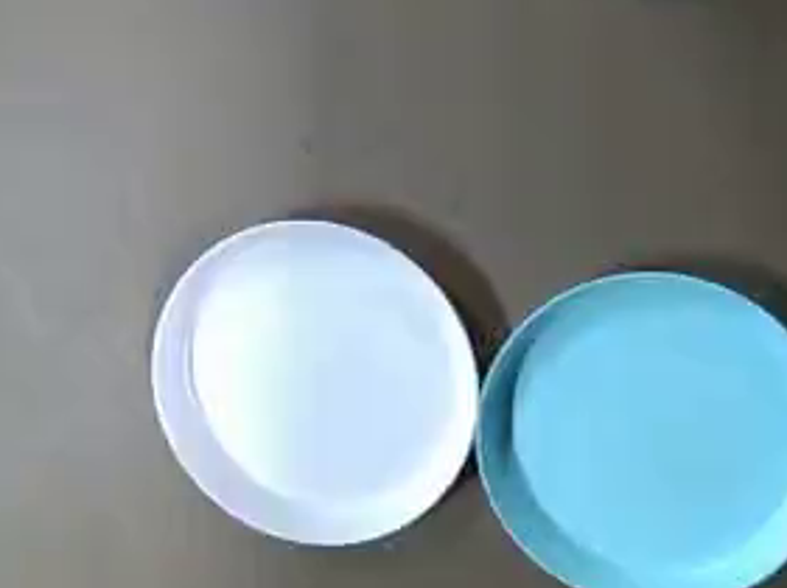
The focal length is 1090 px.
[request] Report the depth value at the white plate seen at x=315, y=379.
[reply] 23.7 inches
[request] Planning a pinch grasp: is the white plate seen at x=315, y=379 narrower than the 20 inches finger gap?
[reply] yes
